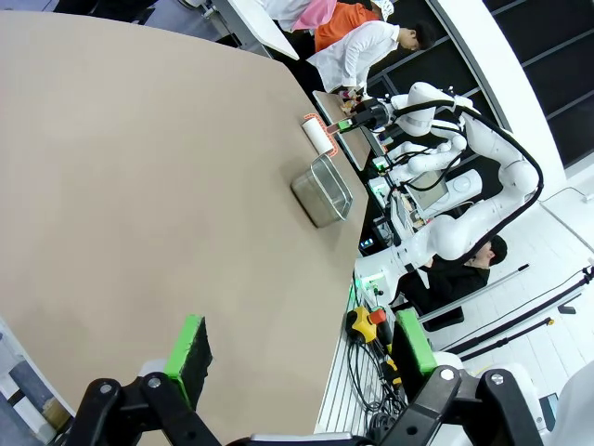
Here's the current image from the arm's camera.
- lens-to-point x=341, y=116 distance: 2290 millimeters
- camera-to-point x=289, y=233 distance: 538 millimeters
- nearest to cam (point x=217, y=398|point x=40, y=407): point x=40, y=407
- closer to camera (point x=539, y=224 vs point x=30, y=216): point x=30, y=216
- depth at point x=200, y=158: 425 millimeters
